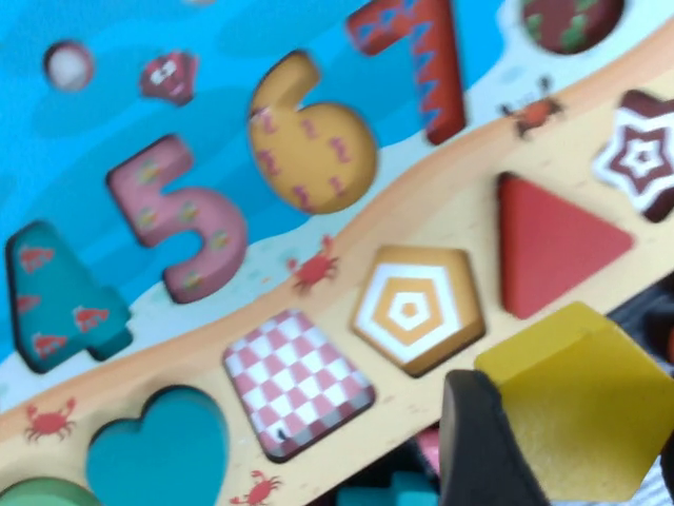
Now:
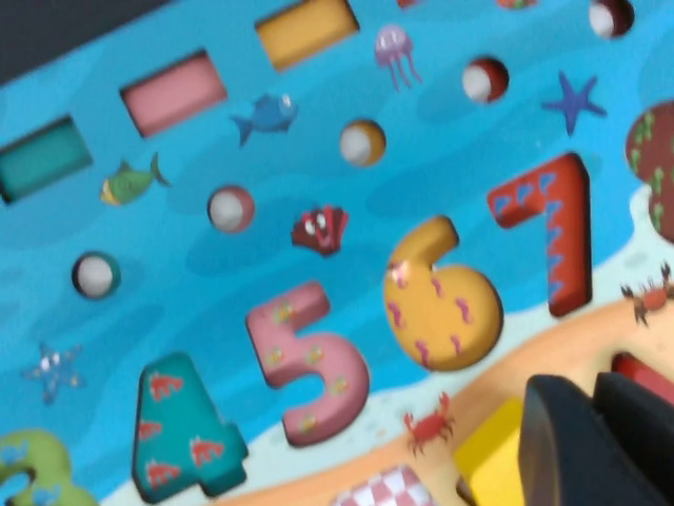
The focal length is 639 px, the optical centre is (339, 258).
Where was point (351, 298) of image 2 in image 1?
[217, 148]
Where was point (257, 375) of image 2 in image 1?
[126, 234]
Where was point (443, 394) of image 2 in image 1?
[325, 236]
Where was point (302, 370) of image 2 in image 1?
[177, 227]
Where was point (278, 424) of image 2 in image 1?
[158, 282]
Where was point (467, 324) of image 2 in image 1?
[343, 163]
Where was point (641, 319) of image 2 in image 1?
[524, 137]
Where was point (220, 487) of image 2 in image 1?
[110, 350]
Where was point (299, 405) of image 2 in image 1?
[178, 263]
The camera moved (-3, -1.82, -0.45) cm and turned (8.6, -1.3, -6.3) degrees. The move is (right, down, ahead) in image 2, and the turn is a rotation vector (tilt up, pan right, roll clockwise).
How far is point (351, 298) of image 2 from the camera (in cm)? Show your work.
Match in image 1: (217, 148)
Lens distortion: small
Corrected for the turn = (217, 148) rotated by (-8.6, 1.3, 6.3) degrees = (241, 233)
Disparity in x = 241 - 351 = -110 px
Pixels from centre = 241 - 339 = -98 px
Depth = (focal length · move right - pixels from centre · move ahead) / disparity = (639 · (-3) - (-98) · (-0.45)) / (-110) = (-1917 - 44.1) / (-110) = -1961.1 / (-110) = 17.8 cm
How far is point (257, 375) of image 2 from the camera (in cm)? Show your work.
Match in image 1: (126, 234)
Lens distortion: small
Corrected for the turn = (126, 234) rotated by (-8.6, 1.3, 6.3) degrees = (140, 307)
Disparity in x = 140 - 257 = -117 px
Pixels from centre = 140 - 339 = -199 px
Depth = (focal length · move right - pixels from centre · move ahead) / disparity = (639 · (-3) - (-199) · (-0.45)) / (-117) = (-1917 - 89.55) / (-117) = -2006.55 / (-117) = 17.1 cm
